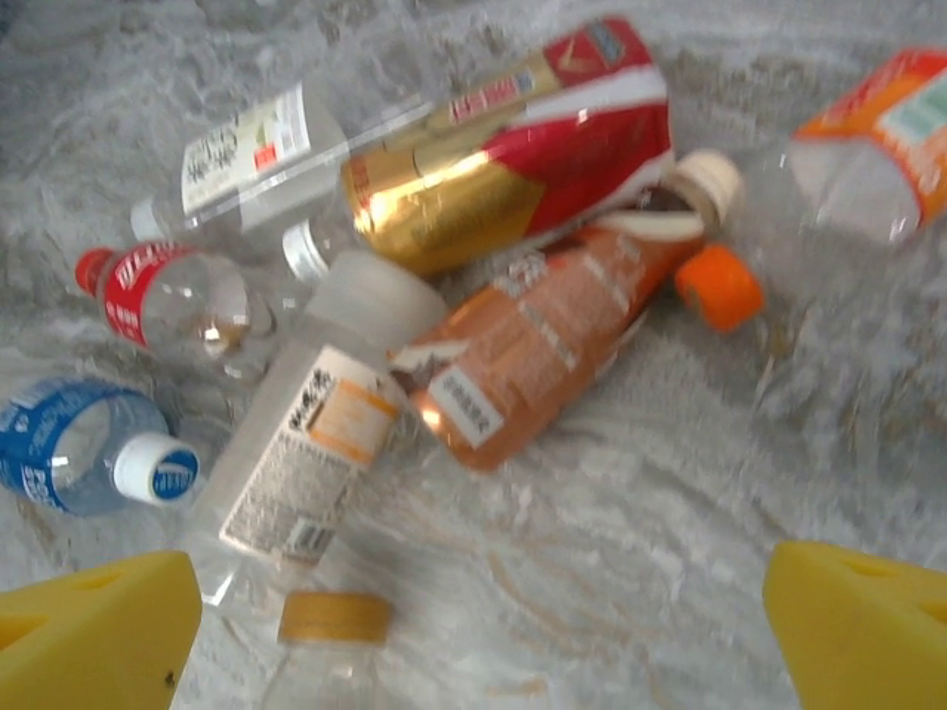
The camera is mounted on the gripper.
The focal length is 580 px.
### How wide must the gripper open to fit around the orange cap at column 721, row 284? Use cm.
I'd estimate 2.3 cm.

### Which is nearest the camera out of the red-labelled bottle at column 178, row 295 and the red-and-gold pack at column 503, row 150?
I'd say the red-and-gold pack.

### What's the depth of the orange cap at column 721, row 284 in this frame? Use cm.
Maybe 20.9 cm.

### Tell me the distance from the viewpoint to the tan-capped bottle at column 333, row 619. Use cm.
It's 21.2 cm away.

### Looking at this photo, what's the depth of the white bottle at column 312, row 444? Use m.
It's about 0.228 m away.

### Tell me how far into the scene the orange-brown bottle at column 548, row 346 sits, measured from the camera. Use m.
Roughly 0.205 m.

